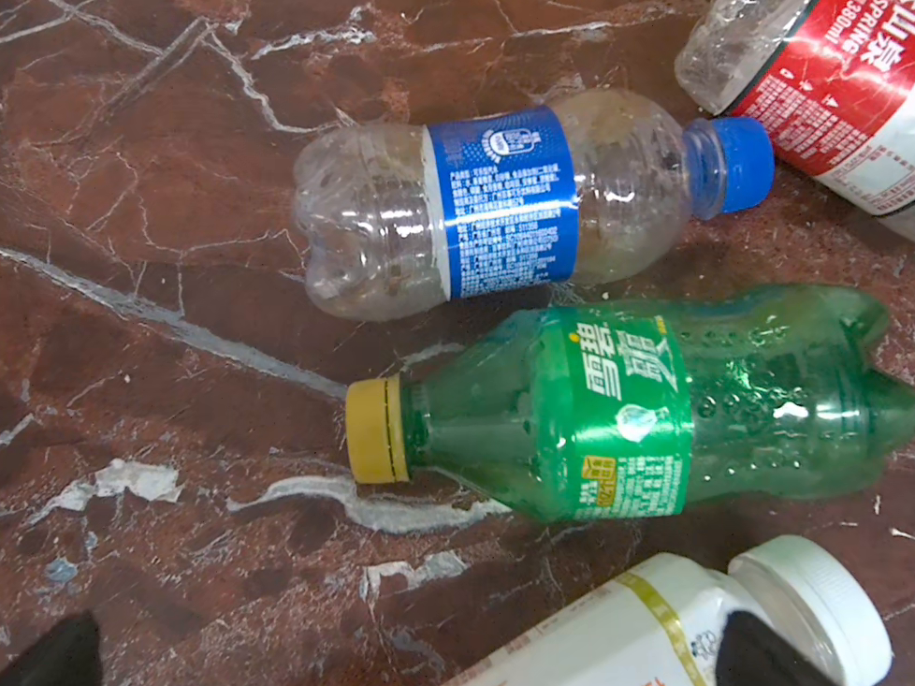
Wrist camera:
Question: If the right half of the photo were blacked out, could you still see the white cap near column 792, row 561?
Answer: no

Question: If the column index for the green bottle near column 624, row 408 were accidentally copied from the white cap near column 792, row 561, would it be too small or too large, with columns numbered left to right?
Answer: too large

